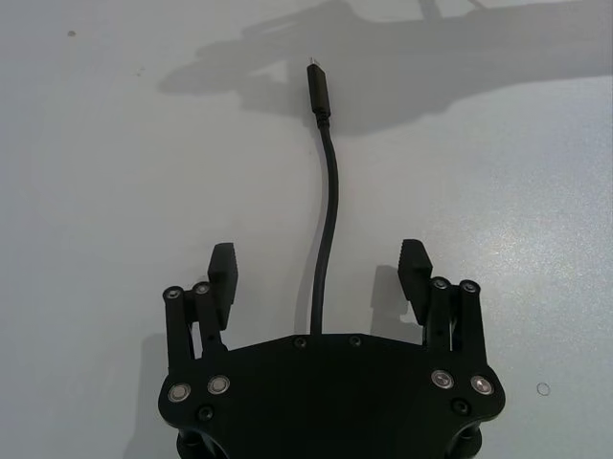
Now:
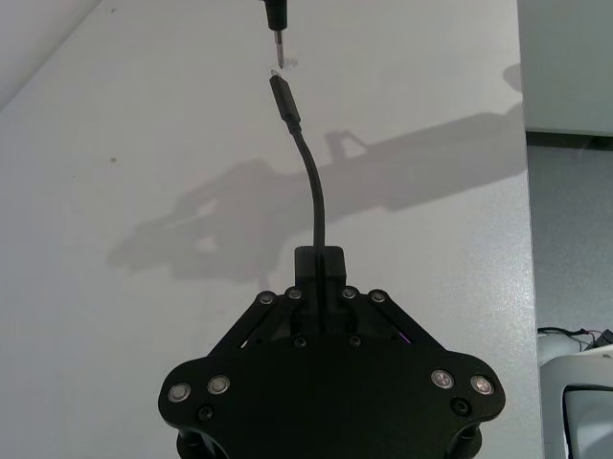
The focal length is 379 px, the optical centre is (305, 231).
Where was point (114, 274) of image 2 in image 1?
[75, 178]
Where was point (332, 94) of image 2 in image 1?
out of view
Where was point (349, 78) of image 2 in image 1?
out of view
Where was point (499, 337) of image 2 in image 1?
[571, 306]
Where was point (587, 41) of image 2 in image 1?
out of view
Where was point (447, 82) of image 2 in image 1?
out of view
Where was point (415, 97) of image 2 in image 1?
out of view
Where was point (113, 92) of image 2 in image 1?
out of view
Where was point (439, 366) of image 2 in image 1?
on the gripper
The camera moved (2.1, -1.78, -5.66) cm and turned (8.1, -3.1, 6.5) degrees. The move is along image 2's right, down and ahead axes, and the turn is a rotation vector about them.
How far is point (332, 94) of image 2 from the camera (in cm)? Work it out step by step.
In image 1: out of view, so can't triangulate
Depth ≈ 33.6 cm
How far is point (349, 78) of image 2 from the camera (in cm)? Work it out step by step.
In image 1: out of view, so can't triangulate
Depth ≈ 34.2 cm
